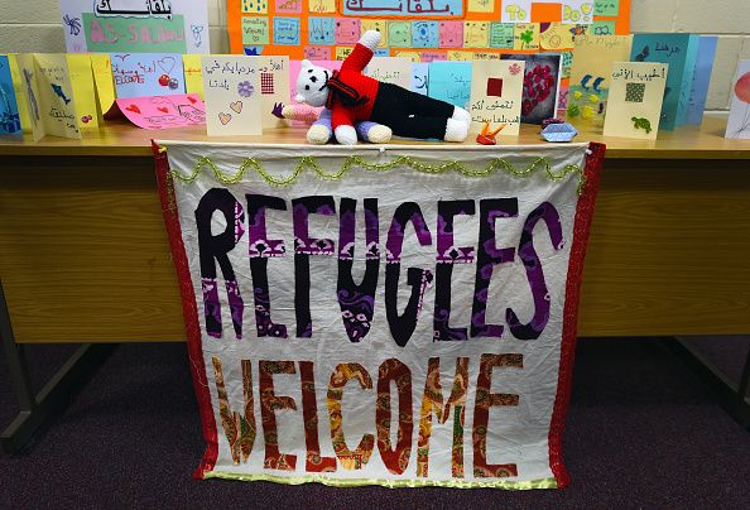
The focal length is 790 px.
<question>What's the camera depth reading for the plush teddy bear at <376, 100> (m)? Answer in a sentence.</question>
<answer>The plush teddy bear at <376, 100> has a depth from the camera of 1.67m.</answer>
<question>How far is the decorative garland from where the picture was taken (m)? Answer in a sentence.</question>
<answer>The decorative garland has a depth from the camera of 1.60m.</answer>
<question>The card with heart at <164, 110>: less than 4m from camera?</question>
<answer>yes</answer>
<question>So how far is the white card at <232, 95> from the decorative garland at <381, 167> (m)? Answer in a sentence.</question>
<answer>The white card at <232, 95> and the decorative garland at <381, 167> sit about 0.36m from each other.</answer>
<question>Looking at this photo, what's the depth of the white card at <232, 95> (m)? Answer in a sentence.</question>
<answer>From the viewpoint of this photo, the white card at <232, 95> is 1.68m away.</answer>
